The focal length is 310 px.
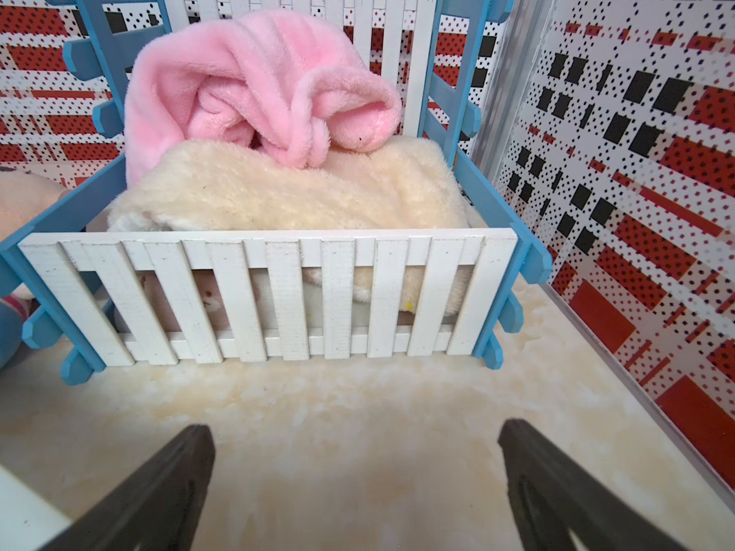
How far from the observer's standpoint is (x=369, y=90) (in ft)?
0.80

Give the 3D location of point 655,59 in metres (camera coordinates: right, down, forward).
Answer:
(0.240, -0.169, 0.272)

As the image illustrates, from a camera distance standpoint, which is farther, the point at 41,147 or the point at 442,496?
the point at 41,147

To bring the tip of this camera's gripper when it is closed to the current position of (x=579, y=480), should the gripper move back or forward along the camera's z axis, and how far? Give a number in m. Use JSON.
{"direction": "back", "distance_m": 0.022}

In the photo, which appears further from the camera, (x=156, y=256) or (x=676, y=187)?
(x=676, y=187)

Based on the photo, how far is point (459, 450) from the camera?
0.20m

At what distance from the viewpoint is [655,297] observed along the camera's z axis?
285mm

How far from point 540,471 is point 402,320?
0.15 m

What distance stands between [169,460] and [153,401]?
16.2cm

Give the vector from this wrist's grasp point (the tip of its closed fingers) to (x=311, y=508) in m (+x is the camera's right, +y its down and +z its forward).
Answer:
(-0.031, 0.071, 0.076)

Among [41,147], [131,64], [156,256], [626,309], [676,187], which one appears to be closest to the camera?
[156,256]

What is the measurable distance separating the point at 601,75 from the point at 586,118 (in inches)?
1.43

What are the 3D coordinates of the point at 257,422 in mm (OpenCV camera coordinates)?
(-73, 90, 200)

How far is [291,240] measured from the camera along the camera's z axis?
170mm

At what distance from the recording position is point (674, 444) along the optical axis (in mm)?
223

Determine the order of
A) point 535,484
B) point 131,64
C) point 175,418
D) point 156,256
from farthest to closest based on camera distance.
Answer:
1. point 131,64
2. point 175,418
3. point 156,256
4. point 535,484

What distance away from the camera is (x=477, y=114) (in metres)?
0.27

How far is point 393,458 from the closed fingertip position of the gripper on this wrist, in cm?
11.6

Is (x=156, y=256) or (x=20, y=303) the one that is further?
(x=20, y=303)

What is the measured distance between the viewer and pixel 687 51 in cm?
25.1

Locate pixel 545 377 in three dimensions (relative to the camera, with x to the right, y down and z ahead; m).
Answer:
(0.137, 0.074, 0.251)

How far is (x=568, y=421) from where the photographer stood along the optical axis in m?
0.23

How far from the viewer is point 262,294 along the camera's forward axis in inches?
7.86

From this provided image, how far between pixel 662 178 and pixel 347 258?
283mm

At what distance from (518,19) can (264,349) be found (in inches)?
18.18

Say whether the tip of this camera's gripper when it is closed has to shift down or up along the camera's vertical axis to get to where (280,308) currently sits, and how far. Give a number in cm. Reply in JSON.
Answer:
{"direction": "up", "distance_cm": 3.0}

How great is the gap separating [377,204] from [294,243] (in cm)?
7.9
